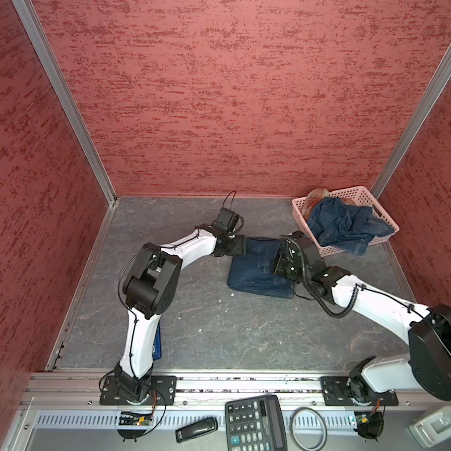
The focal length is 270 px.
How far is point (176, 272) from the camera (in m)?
0.557
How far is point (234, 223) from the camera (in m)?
0.839
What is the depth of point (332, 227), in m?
1.028
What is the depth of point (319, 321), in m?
0.886
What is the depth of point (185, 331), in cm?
86.0
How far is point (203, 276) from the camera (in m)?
0.988
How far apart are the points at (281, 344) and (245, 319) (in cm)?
13.3
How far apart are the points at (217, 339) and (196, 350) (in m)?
0.069
